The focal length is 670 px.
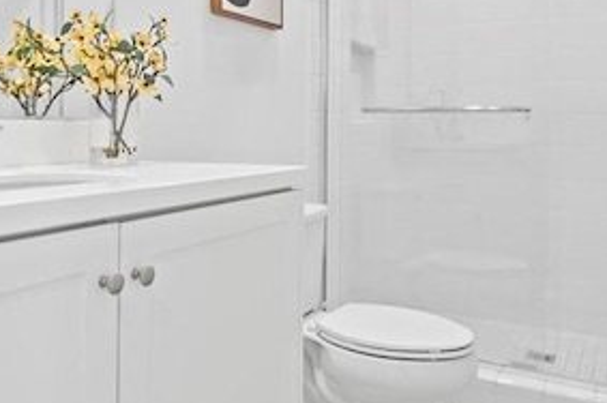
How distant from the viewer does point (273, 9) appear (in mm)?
2149

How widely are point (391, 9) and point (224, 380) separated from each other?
203cm

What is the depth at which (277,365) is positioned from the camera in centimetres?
135

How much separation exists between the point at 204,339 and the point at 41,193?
0.38m

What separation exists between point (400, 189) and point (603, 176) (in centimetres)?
81

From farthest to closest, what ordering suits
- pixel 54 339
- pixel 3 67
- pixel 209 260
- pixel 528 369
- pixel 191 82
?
pixel 528 369
pixel 191 82
pixel 3 67
pixel 209 260
pixel 54 339

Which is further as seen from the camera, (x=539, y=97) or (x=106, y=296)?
(x=539, y=97)

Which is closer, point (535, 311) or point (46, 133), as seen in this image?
point (46, 133)

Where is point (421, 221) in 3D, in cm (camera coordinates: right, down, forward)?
(48, 7, 283)

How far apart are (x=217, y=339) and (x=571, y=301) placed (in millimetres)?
2061

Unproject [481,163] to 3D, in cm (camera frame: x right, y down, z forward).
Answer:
(72, -16, 279)

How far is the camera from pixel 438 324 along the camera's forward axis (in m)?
2.00

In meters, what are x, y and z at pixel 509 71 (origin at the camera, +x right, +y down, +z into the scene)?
(0.84, -0.54, 2.74)

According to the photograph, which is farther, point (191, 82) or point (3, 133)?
point (191, 82)

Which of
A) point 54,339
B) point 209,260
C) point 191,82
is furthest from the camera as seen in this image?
point 191,82

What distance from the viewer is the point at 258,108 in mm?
2168

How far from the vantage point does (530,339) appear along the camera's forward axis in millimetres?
2658

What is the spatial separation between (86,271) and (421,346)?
115cm

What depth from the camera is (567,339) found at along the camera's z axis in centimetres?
272

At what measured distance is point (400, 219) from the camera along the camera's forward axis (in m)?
2.82

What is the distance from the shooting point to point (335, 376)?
192cm

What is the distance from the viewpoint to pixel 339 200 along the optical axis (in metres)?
2.69

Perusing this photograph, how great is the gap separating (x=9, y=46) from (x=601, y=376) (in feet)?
6.82
